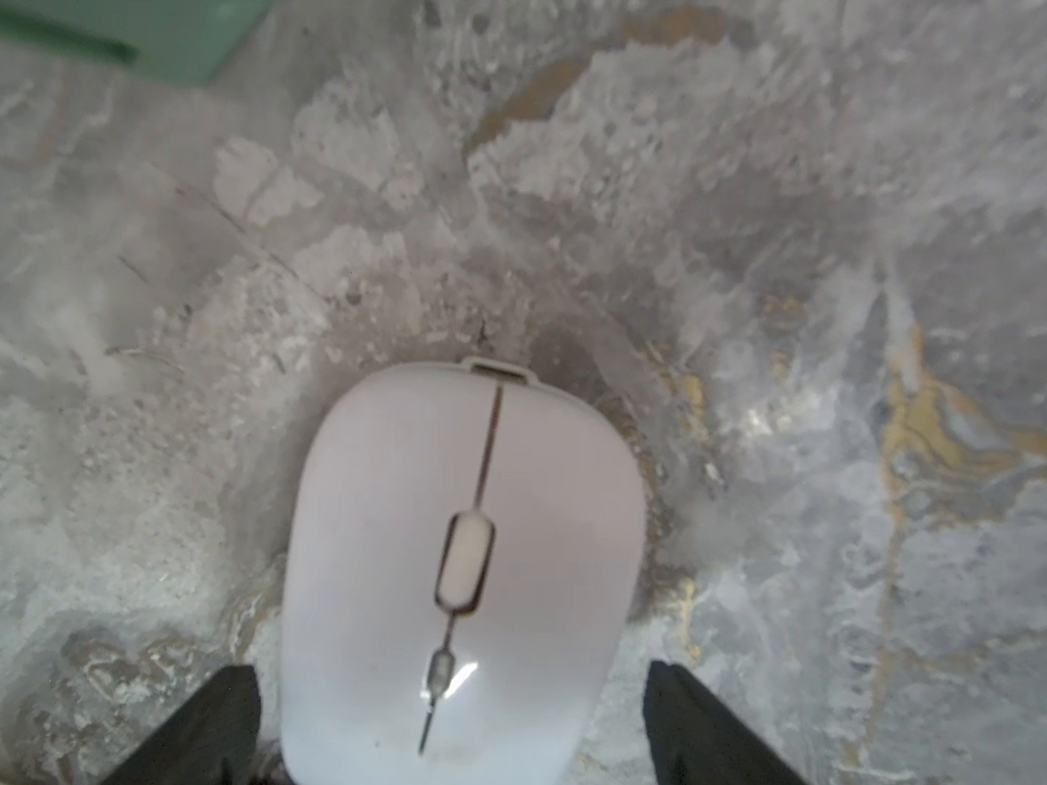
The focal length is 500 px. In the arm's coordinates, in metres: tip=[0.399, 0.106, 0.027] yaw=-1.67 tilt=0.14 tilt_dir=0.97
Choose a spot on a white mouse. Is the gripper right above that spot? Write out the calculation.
White mouse: at (458, 602)
Where the gripper would land: (458, 691)
Error right in the image ≈ 0.001 m
Error up in the image ≈ 0.028 m
Image right, in the arm's axes = (cos(yaw), sin(yaw)) = (cos(-1.67), sin(-1.67)) = (-0.099, -0.995)
Image up, in the arm's axes = (-sin(yaw), cos(yaw)) = (0.995, -0.099)
Move = error right × image right + error up × image up = 0.001 × (-0.099, -0.995) + 0.028 × (0.995, -0.099) = (0.028, -0.004) m
Goal = tip + move = (0.399, 0.106) + (0.028, -0.004) = (0.427, 0.102) m
Distance to move = √(0.028² + (-0.004)²) = 0.028 m
Lined up (within 0.02 m)? 0.028 ≥ 0.02, so no
